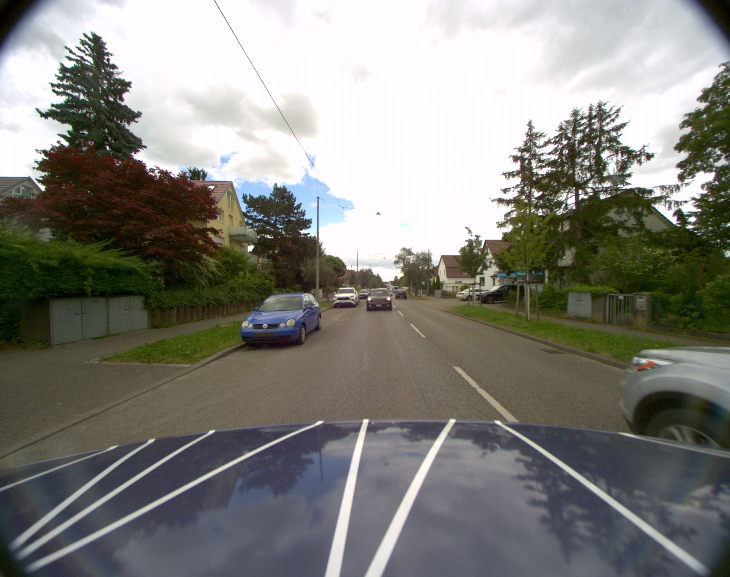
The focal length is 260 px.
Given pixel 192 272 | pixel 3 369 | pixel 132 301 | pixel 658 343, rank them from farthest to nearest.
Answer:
pixel 192 272
pixel 132 301
pixel 658 343
pixel 3 369

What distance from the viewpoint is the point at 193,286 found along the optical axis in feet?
46.9

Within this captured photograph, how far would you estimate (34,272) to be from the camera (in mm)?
5893

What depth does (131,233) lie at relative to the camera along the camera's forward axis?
29.5 feet

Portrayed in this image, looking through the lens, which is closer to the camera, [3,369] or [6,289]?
[3,369]

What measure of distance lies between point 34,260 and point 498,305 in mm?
25255

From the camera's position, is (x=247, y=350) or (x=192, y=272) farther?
(x=192, y=272)

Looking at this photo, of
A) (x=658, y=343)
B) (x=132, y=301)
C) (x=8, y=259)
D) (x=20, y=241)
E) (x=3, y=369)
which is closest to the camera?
(x=3, y=369)

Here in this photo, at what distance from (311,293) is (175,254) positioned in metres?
28.0

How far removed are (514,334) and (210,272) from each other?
56.6ft

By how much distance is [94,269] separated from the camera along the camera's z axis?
7057 millimetres

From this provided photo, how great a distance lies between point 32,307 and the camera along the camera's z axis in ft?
21.0

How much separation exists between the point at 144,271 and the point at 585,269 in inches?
983

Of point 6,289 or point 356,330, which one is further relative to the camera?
point 356,330

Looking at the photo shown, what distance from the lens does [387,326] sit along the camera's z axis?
11245mm

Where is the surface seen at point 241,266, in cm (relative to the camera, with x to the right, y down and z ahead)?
(-930, -185, 1902)

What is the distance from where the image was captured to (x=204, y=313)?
12324mm

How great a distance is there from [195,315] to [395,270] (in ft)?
133

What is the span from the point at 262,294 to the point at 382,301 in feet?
28.1

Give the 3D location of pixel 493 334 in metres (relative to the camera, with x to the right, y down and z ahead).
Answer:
(4.85, 1.63, 9.84)

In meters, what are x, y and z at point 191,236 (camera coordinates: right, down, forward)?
(-8.36, -2.62, 12.23)

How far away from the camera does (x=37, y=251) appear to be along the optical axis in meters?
6.32

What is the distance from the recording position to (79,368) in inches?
214
